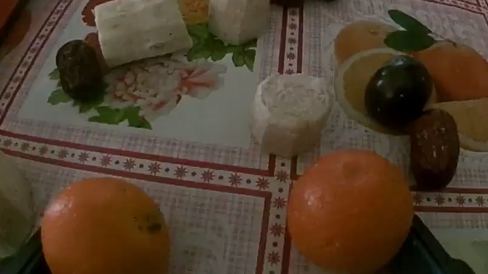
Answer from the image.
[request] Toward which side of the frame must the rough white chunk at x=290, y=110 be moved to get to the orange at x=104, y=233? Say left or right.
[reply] left
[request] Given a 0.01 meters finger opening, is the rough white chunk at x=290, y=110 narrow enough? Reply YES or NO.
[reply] NO.
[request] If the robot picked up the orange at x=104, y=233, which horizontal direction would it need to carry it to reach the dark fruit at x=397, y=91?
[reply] right
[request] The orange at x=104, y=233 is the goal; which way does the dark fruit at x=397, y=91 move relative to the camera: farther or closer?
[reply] closer
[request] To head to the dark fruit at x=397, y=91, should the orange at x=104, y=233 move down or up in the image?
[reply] up
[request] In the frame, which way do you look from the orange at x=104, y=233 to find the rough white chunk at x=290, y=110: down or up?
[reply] up
